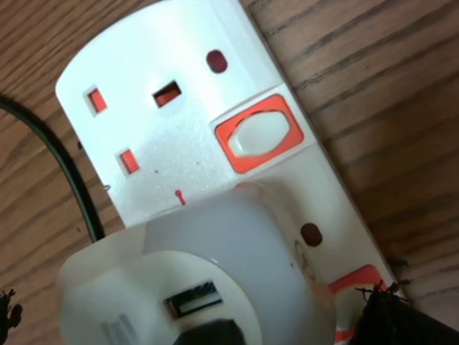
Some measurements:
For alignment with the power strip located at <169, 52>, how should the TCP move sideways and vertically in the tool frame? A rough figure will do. 1 centimeter to the left / 6 centimeters up.
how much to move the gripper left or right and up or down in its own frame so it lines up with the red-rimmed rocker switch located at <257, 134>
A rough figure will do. Go 2 centimeters to the right and 4 centimeters up.
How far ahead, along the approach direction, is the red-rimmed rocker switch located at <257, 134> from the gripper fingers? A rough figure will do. ~3 centimeters.
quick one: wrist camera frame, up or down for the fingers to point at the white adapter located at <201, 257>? Up.
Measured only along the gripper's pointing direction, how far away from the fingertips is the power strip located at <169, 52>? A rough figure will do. ~4 centimeters.
